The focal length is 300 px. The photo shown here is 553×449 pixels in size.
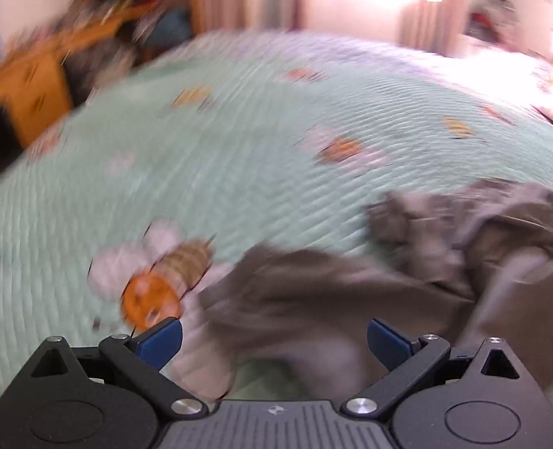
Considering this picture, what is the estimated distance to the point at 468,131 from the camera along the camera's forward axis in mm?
526

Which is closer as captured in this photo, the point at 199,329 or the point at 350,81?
the point at 199,329

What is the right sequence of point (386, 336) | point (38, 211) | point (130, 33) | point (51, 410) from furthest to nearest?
point (130, 33) → point (38, 211) → point (386, 336) → point (51, 410)

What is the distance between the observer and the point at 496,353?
0.073 meters

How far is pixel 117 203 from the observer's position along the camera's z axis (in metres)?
0.332

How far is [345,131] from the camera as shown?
464 millimetres

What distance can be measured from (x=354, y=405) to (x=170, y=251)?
251 mm

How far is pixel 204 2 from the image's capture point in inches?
66.42

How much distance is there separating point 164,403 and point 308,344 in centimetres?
13.1

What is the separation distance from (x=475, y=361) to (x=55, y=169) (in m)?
0.561

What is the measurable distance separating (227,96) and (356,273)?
0.510m

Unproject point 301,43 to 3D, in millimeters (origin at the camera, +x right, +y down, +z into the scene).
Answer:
(103, -760, 1084)

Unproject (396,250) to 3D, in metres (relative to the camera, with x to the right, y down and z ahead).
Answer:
(0.116, 0.024, 0.272)

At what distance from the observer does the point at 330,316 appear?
0.186m

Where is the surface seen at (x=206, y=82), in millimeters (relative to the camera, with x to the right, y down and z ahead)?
(-166, -342, 646)

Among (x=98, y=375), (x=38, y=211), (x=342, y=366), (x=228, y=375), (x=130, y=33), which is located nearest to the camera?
(x=98, y=375)

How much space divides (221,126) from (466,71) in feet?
4.498

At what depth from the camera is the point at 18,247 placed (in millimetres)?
273

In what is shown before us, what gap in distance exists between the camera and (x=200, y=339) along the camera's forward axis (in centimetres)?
21.2

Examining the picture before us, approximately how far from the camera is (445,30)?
5.679 ft

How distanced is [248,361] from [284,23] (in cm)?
238.8

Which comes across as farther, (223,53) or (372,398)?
(223,53)

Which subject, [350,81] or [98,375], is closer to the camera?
[98,375]
